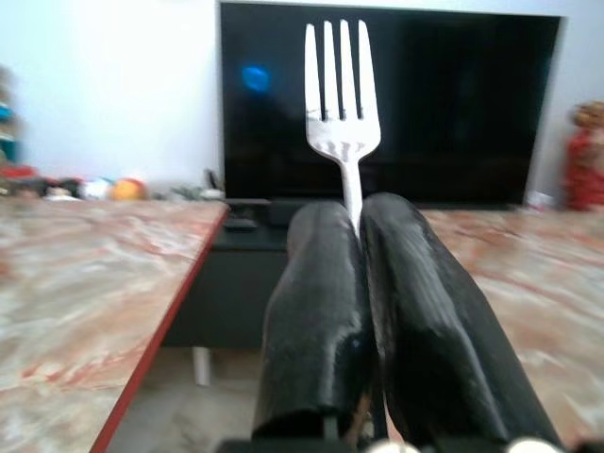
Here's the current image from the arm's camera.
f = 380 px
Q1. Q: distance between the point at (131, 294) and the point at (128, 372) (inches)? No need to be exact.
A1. Around 6 inches.

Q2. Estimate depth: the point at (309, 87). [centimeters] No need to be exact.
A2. That's 14 centimeters.

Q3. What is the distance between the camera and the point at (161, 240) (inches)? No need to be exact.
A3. That's 24 inches.

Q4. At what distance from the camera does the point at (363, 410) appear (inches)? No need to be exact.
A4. Around 3 inches.

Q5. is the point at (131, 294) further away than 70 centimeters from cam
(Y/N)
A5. N

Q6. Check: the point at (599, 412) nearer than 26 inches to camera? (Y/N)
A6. Y

